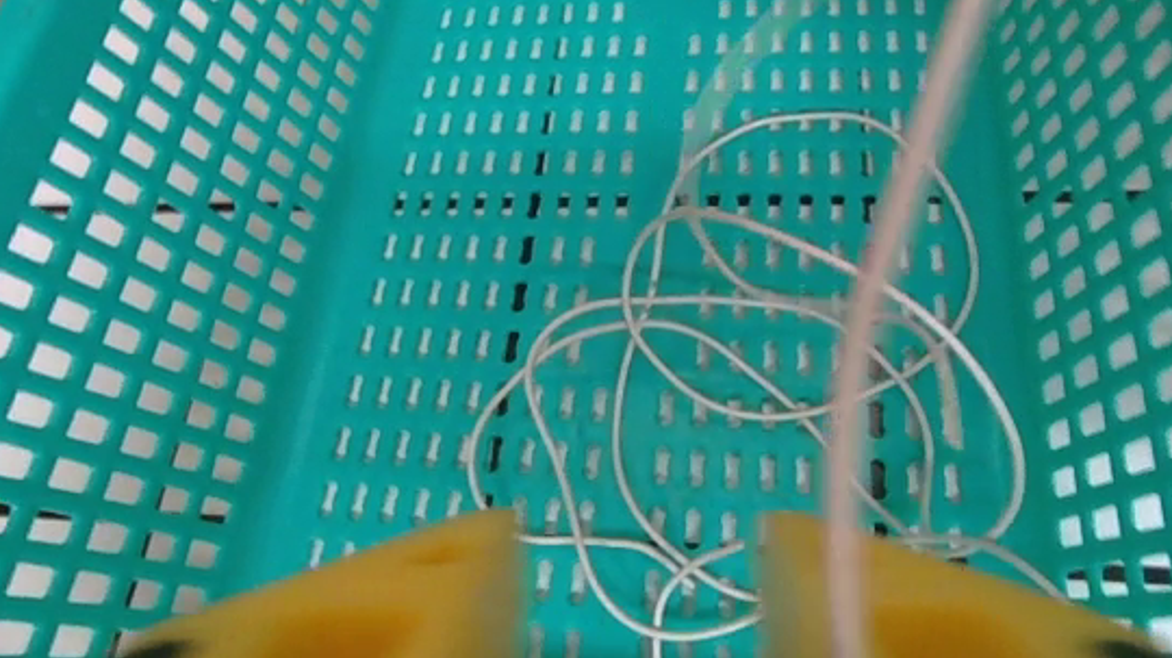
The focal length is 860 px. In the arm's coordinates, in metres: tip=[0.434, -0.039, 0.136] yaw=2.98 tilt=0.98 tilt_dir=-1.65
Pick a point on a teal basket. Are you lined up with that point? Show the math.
Teal basket: at (374, 9)
Going straight down, the gripper lands at: (702, 638)
Offset right in the picture ≈ -0.104 m
Offset up in the picture ≈ 0.196 m
Picture right, in the arm's axes = (cos(yaw), sin(yaw)) = (cos(2.98), sin(2.98)) = (-0.987, 0.161)
Picture up, in the arm's axes = (-sin(yaw), cos(yaw)) = (-0.161, -0.987)
Move = offset right × picture right + offset up × picture up = -0.104 × (-0.987, 0.161) + 0.196 × (-0.161, -0.987) = (0.071, -0.210) m
Target = tip + move = (0.434, -0.039) + (0.071, -0.210) = (0.505, -0.249) m
Length of the move = √(0.071² + (-0.210)²) = 0.222 m
Lined up (within 0.02 m)? 0.222 ≥ 0.02, so no
